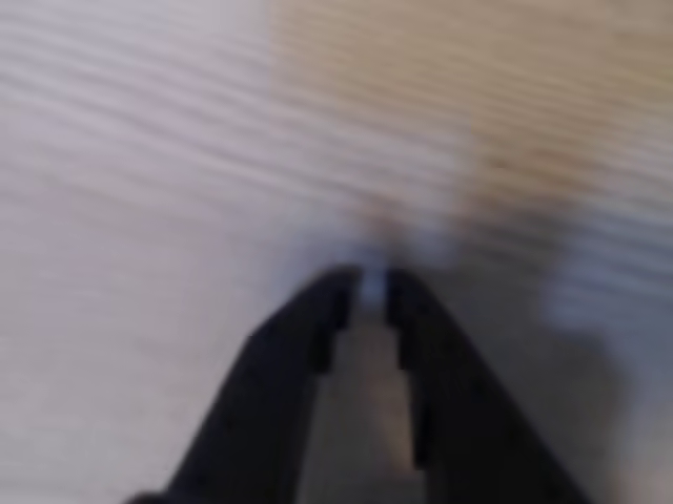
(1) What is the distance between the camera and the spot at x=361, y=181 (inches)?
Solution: I'd say 4.2 inches.
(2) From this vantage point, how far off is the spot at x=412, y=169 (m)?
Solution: Roughly 0.107 meters.
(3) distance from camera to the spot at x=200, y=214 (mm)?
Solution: Approximately 108 millimeters.
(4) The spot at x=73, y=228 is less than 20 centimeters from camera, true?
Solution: yes
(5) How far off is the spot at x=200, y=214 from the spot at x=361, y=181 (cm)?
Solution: Best guess: 3.8 centimeters.
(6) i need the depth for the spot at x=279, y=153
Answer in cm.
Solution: Somewhere near 10.5 centimeters.
